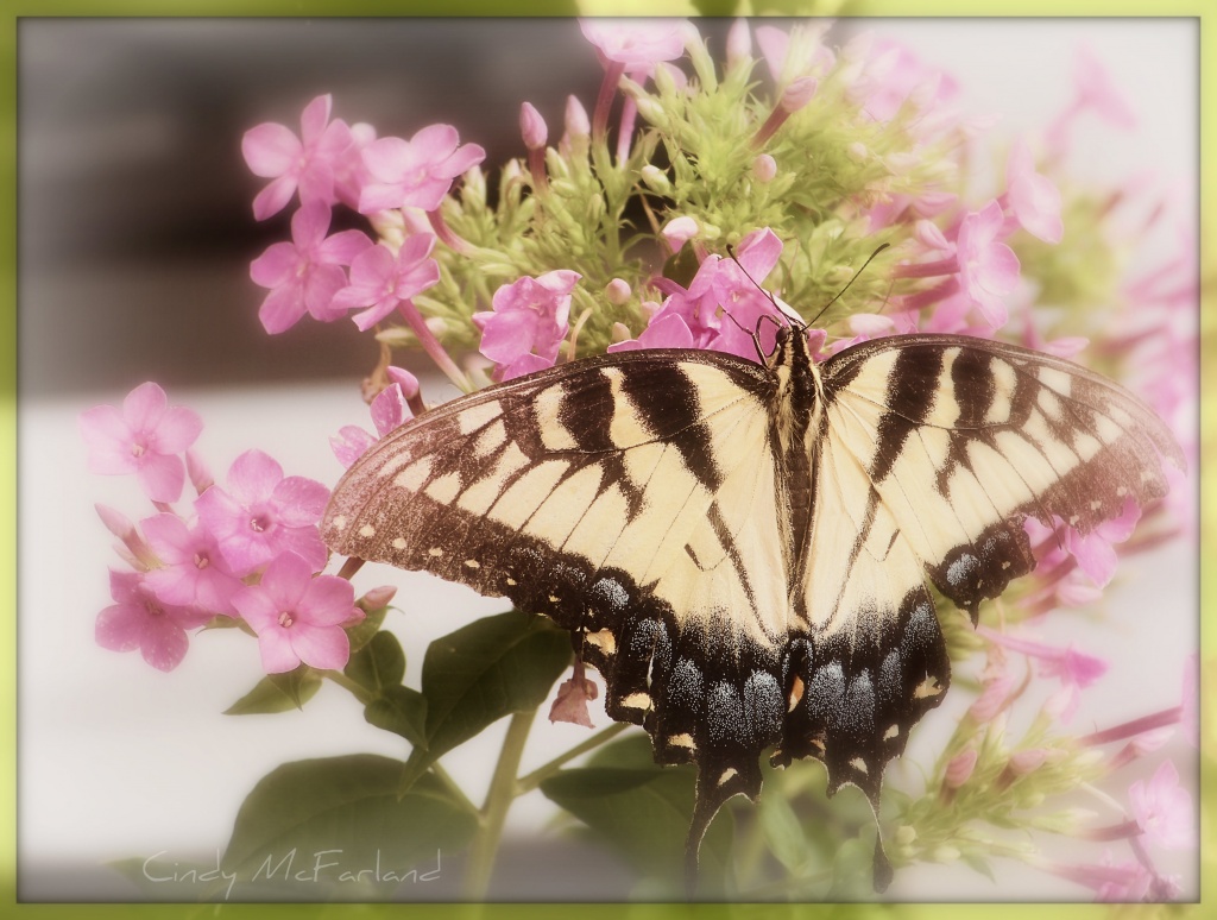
The true length of the eastern tiger swallowtail, not its pixel size, is 0.100 m.
Relative to the camera, the eastern tiger swallowtail sits at a depth of 0.196 m.
